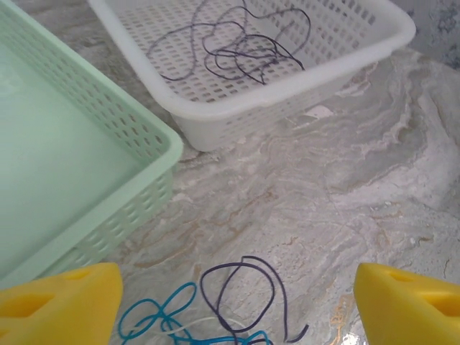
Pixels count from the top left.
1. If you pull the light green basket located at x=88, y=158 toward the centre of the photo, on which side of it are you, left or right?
right
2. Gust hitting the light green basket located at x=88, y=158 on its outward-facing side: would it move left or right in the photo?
right
